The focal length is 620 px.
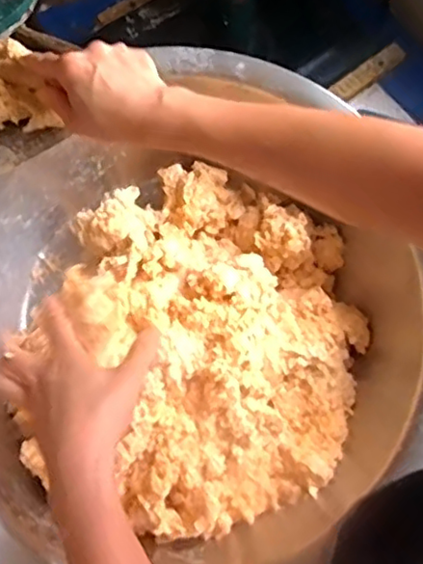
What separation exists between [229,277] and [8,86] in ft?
0.88

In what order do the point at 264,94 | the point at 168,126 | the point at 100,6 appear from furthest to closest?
the point at 100,6
the point at 264,94
the point at 168,126

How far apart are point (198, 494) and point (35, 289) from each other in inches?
10.23

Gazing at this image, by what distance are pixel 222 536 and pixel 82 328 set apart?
205 mm

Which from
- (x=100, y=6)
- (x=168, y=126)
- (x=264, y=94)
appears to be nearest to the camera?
(x=168, y=126)

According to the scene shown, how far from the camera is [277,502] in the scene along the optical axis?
0.58m

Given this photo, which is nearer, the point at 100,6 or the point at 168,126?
the point at 168,126

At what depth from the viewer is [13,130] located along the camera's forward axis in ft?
1.73

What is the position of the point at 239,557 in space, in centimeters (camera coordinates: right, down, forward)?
(2.0, 21.3, 56.4)

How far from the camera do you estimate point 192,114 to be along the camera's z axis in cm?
42.0

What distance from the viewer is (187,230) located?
2.173 ft

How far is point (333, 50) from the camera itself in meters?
0.95

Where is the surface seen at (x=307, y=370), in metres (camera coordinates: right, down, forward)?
(0.087, 0.074, 0.607)

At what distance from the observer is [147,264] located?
62.2 centimetres

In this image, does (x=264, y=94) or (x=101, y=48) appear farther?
(x=264, y=94)

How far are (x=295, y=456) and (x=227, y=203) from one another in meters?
0.25

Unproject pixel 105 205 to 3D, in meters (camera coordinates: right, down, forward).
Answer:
(-0.109, -0.080, 0.630)

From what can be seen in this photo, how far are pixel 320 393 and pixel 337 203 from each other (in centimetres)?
26.0

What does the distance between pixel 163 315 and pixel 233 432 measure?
117 millimetres

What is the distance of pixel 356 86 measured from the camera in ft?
3.07

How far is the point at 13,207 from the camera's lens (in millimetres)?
616

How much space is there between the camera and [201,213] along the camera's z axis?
653 millimetres

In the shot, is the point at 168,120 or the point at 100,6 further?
the point at 100,6
